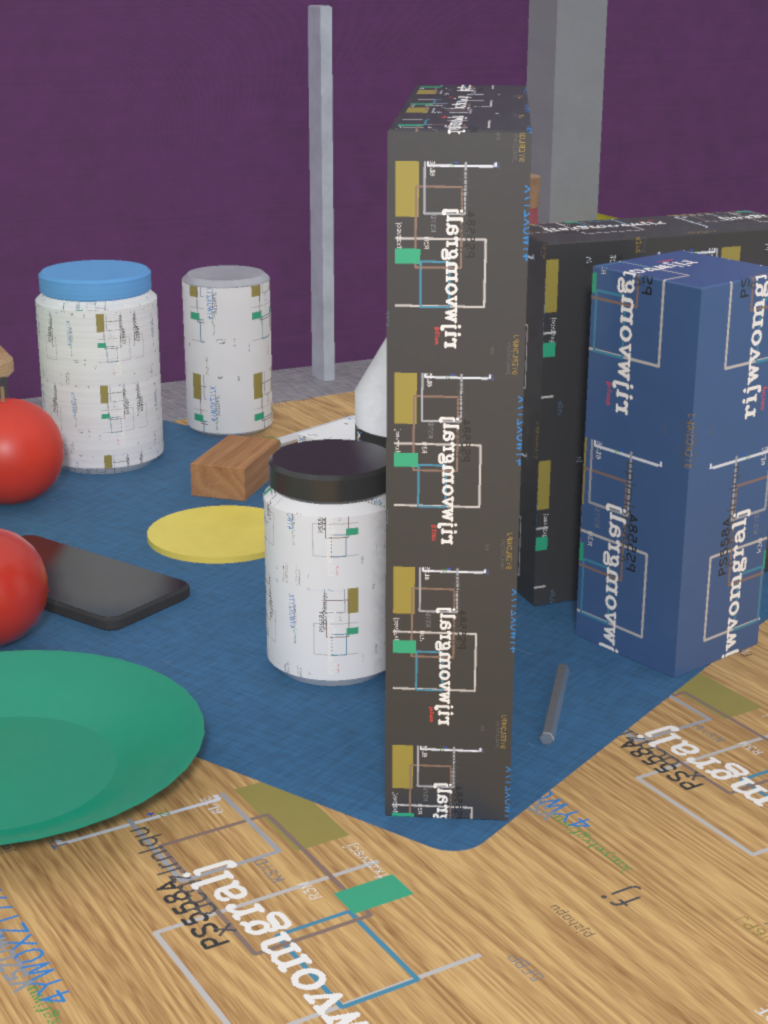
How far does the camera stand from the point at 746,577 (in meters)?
0.853

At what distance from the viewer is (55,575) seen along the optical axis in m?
0.946

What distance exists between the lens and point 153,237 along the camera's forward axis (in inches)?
156.07

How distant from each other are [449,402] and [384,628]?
0.697 feet

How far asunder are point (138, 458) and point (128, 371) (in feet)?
0.213

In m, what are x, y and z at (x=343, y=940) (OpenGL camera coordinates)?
(-0.016, -0.165, -0.619)

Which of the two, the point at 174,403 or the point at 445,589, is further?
the point at 174,403

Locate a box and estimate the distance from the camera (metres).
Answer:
(675, 460), 0.803 metres

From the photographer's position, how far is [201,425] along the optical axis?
4.042ft

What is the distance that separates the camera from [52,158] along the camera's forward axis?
3.799 metres

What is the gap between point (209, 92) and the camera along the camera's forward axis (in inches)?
154.04

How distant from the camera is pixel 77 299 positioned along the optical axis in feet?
3.627

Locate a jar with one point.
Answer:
(101,363)

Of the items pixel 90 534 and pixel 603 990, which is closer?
pixel 603 990

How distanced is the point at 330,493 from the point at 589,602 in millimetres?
172

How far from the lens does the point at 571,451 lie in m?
0.901

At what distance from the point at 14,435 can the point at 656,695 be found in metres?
0.468

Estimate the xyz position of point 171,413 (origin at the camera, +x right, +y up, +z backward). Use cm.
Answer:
(-50.6, 23.5, -383.2)

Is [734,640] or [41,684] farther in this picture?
[734,640]
